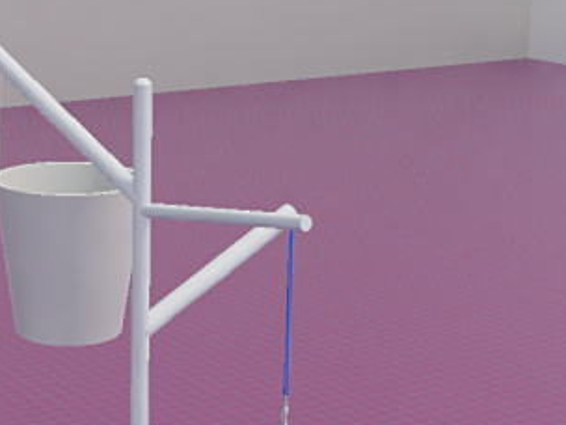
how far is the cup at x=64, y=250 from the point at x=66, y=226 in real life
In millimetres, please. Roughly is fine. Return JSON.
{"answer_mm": 13}
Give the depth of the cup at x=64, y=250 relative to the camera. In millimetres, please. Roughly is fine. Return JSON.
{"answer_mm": 768}
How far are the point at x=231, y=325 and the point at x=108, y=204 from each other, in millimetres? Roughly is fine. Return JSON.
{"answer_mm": 965}
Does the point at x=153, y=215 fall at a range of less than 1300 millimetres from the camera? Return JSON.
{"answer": true}
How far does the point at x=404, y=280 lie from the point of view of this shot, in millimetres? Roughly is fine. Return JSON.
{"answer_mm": 1922}
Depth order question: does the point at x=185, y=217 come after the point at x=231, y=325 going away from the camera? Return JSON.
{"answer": false}
